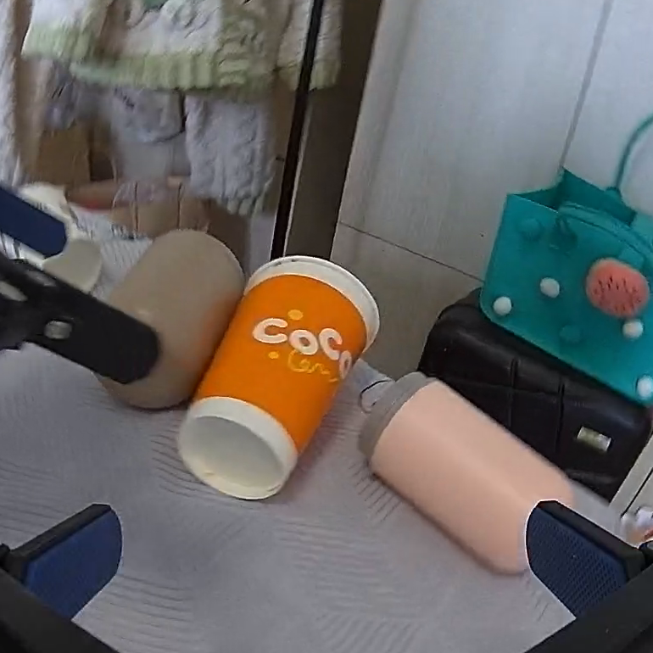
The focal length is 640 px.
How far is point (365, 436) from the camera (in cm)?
33.8
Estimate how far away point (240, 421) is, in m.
0.294
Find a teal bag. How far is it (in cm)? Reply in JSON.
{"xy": [612, 290], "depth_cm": 69.9}
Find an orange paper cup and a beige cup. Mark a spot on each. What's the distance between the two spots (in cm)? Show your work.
Orange paper cup: pixel (302, 324), depth ~ 34.5 cm
Beige cup: pixel (184, 286), depth ~ 35.6 cm
Difference across the image ~ 7.2 cm
Depth difference = 35.6 - 34.5 = 1.1 cm
Total distance = sqrt(difference across the image**2 + depth difference**2) = sqrt(7.2**2 + 1.1**2) = 7.3 cm
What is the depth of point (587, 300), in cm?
74.3
